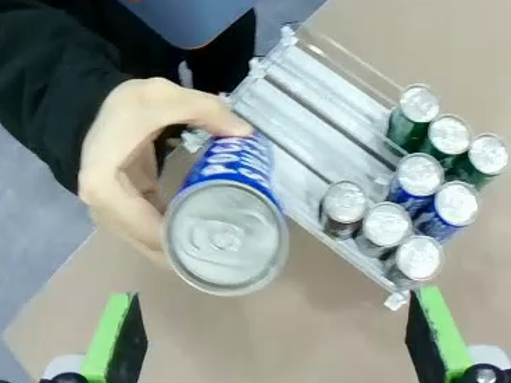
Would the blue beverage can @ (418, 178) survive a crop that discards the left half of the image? Yes.
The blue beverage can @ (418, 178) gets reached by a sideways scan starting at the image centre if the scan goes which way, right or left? Right.
